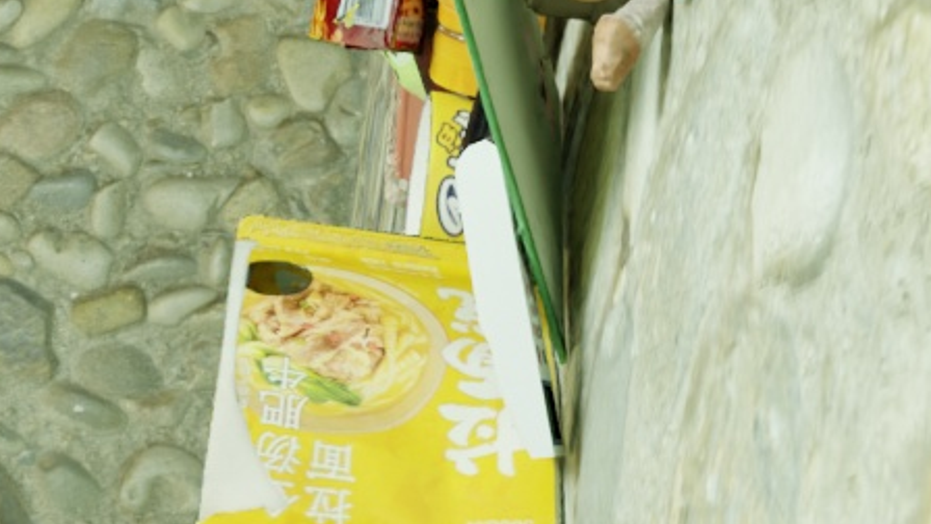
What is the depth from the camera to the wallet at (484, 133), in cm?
94.6
